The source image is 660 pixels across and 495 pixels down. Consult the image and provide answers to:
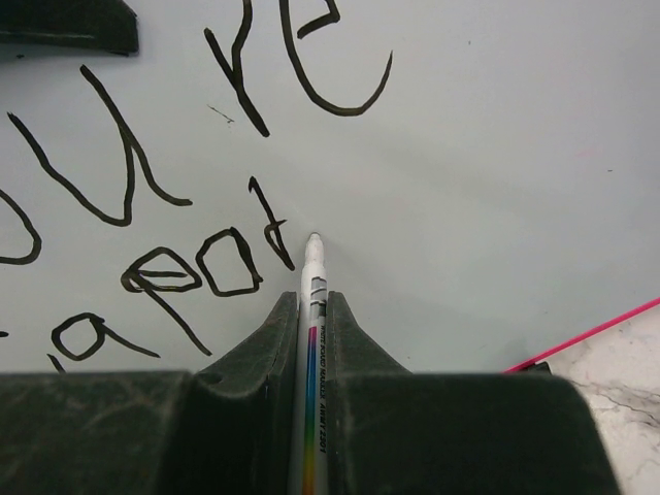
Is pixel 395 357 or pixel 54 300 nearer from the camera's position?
pixel 54 300

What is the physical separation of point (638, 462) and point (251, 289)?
275 millimetres

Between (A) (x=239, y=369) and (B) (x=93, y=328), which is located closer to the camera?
(A) (x=239, y=369)

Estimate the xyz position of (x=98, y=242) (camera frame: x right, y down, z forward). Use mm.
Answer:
(-98, -3, 168)

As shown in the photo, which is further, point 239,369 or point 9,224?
point 9,224

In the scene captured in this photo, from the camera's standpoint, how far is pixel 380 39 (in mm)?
155

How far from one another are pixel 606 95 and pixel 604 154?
31 mm

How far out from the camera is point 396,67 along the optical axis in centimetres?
16.2

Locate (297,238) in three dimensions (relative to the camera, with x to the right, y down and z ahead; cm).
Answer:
(-1.6, -0.5, 18.8)

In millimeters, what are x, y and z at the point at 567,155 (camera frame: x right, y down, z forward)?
(118, -47, 201)

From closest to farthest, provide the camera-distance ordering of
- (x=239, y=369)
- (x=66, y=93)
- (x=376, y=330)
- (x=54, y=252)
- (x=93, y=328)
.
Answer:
(x=239, y=369) < (x=66, y=93) < (x=54, y=252) < (x=93, y=328) < (x=376, y=330)

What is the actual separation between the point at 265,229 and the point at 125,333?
8.5 centimetres

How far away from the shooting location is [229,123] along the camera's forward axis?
157 mm

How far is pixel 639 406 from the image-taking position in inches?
10.72

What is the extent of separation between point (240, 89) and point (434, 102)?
3.18 inches

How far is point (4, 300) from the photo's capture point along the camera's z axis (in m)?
0.170

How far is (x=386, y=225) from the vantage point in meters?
0.196

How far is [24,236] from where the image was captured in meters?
0.159

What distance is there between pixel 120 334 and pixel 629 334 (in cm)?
33.2

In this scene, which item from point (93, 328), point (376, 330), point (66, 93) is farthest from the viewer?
point (376, 330)

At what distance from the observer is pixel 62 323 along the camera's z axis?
0.594 ft

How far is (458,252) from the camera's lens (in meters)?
0.214

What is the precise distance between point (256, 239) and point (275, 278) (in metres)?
0.023
